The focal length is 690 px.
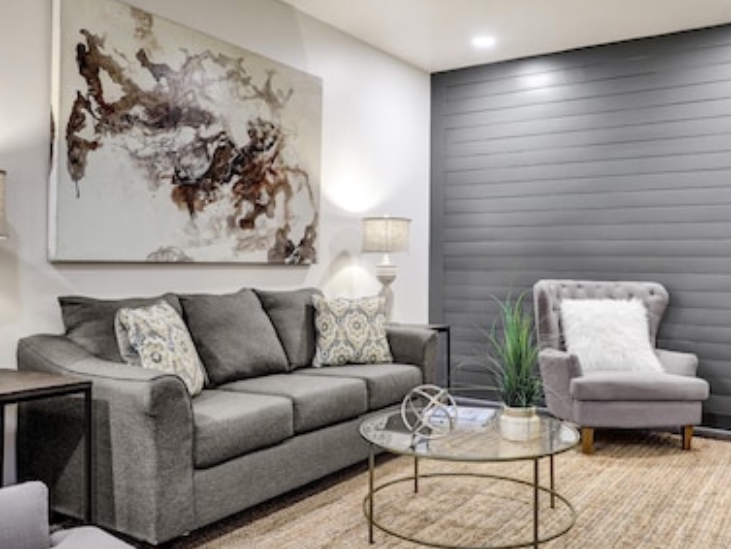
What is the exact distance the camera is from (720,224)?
14.8ft

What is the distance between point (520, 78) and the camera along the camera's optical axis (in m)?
5.35

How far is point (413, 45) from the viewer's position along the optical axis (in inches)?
202

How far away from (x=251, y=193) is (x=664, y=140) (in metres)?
2.86

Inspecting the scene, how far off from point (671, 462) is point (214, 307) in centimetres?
272

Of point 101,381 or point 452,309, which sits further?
point 452,309

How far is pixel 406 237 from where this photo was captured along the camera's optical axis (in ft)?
16.0

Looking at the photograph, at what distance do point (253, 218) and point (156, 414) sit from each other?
1.84 m

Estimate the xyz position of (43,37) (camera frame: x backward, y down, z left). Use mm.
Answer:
(-3121, -1051, 1426)

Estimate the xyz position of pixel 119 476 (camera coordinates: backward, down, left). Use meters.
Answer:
(-2.61, 0.75, 0.91)

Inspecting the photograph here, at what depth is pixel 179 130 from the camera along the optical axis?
3.67 meters

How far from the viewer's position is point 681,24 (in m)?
4.52

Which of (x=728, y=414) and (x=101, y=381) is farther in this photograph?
(x=728, y=414)

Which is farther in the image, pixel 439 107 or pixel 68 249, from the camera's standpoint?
pixel 439 107

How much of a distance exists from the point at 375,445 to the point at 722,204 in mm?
3138

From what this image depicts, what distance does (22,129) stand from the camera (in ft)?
10.0

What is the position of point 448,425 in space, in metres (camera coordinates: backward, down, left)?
(-2.96, 0.65, -0.36)

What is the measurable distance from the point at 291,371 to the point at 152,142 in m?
1.44

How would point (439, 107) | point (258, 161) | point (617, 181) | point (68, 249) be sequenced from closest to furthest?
point (68, 249), point (258, 161), point (617, 181), point (439, 107)

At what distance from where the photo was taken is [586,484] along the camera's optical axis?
3.51 metres

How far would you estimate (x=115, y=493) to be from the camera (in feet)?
8.64

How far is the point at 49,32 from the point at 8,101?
39 centimetres

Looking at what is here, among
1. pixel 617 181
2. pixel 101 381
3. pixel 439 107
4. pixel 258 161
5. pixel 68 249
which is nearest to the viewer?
pixel 101 381
